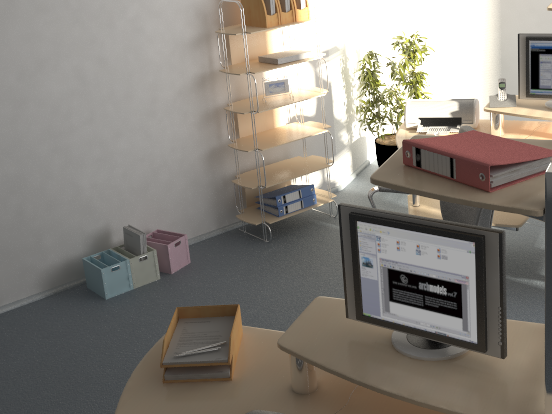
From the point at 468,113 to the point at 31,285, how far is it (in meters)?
2.78

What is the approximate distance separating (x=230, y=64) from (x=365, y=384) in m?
3.66

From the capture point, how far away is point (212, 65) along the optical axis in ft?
18.8

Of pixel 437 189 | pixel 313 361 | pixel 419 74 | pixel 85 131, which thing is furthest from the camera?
pixel 419 74

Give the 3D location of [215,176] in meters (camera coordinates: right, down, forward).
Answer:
(-0.40, -0.21, 5.94)

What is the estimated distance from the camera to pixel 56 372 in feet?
14.7

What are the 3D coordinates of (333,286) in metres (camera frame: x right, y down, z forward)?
(0.33, 0.46, 5.12)

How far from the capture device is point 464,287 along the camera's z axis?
2.44 metres

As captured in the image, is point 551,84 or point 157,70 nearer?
point 551,84

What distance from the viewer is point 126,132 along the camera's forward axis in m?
5.45

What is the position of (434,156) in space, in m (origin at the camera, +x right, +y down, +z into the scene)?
(0.41, -0.13, 2.27)

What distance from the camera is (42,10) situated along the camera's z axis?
16.2 feet

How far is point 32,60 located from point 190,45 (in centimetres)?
105

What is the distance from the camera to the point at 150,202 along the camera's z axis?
5674mm

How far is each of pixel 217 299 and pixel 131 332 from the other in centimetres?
54

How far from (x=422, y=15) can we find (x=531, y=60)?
195 centimetres

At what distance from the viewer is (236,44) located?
5718 mm

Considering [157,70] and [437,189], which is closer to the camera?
[437,189]

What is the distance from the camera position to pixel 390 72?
7001 mm

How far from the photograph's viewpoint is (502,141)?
237cm

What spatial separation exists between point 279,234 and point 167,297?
1.05 meters

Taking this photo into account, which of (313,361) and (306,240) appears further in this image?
(306,240)

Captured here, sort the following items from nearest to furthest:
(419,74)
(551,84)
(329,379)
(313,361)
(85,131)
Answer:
1. (313,361)
2. (329,379)
3. (551,84)
4. (85,131)
5. (419,74)
